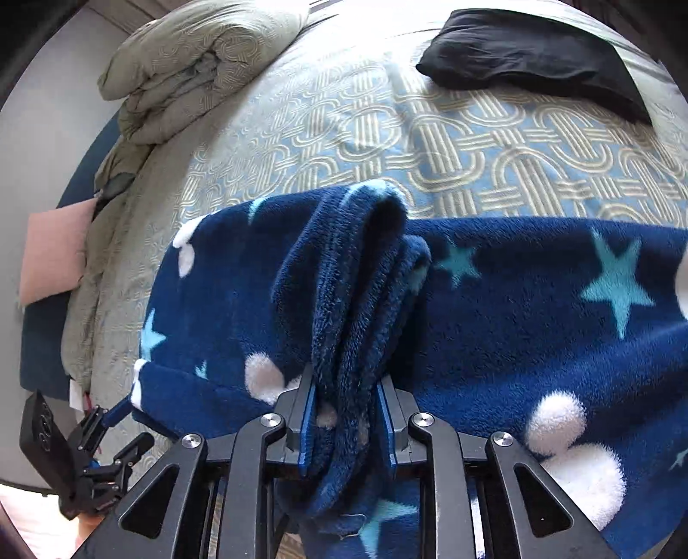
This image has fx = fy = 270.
### What's the camera depth reading for the pants at pixel [357, 280], in centimetres? Digits only.
10.6

### Answer this for the image: the spot at pixel [474, 168] closer to the camera than the spot at pixel [329, 471]?
No.

### I need the actual distance from the pants at pixel [357, 280] to the spot at pixel [329, 471], not the on-screen one. (Unit: centimetres) Digits only.
8.3

### So how far away from us is the spot at pixel [526, 155] in this picture, in centimetres? Digits only.
13.9

### Distance from camera: which is greater, the spot at pixel [484, 226] or the spot at pixel [266, 91]?
spot at pixel [266, 91]

### The spot at pixel [469, 152] closer than 10 cm to the lens?
No.

### Estimate the distance between the camera and the spot at pixel [343, 467]. (Unit: centimetres) Digits only.
9.6

